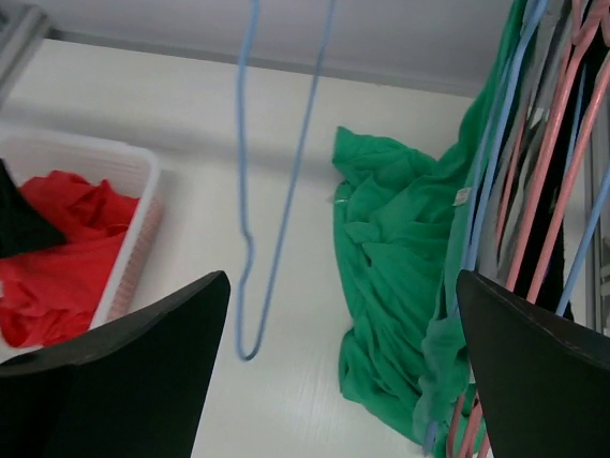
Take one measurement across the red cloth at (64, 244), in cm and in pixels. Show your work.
Actual size ≈ 22.3 cm
Opposite edges: (37, 344), (83, 179)
Apparent size = √((83 - 37)² + (344 - 179)²) = 171 px
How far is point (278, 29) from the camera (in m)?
0.681
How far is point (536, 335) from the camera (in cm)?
8.9
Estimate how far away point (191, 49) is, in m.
0.761
